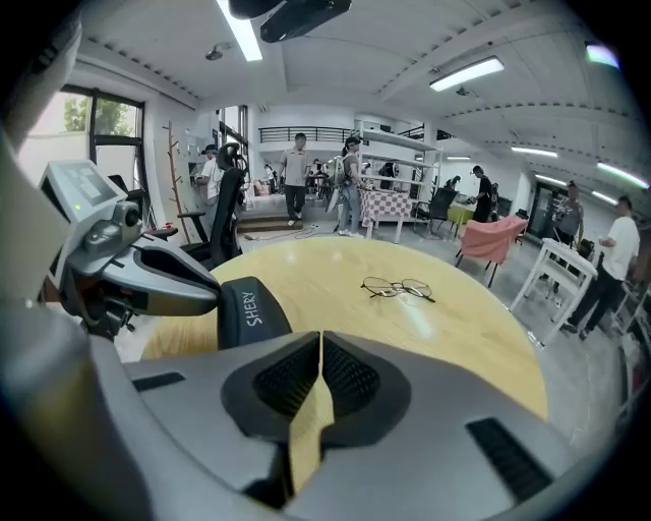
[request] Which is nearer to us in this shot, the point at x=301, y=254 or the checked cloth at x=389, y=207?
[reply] The point at x=301, y=254.
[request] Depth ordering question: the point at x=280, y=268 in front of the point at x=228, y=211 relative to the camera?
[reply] Yes.
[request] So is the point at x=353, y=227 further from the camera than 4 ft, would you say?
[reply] Yes.
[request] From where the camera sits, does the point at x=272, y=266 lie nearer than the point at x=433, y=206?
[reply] Yes.
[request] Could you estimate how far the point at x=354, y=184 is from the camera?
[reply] Approximately 6.9 ft.
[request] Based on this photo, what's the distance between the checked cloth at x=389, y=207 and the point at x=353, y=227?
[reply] Approximately 2.3 ft.
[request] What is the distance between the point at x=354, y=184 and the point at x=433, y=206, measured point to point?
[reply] Approximately 5.0 ft.
